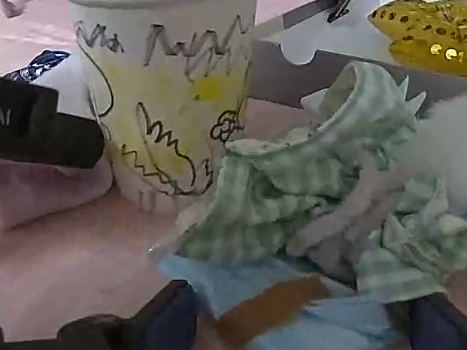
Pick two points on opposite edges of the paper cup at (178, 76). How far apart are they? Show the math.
Real size ≈ 6.1 cm
Edges: (91, 100), (249, 58)
Size in pixels = √((249 - 91)² + (100 - 58)²) = 163 px
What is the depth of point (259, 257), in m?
0.164
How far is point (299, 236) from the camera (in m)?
0.161
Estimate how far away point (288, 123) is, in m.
0.287
